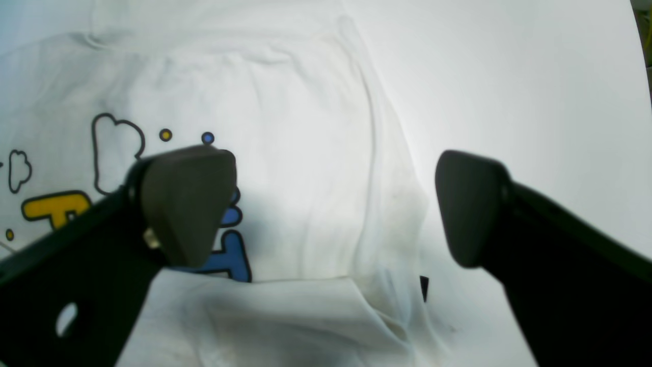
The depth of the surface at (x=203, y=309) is 22.4 cm.
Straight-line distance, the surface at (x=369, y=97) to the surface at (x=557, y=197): 17.5 cm.
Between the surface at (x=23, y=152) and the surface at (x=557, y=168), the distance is 45.8 cm.
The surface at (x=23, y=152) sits 24.2 cm from the camera.
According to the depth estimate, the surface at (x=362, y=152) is 22.9 cm from the camera.
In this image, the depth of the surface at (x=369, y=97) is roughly 23.4 cm.
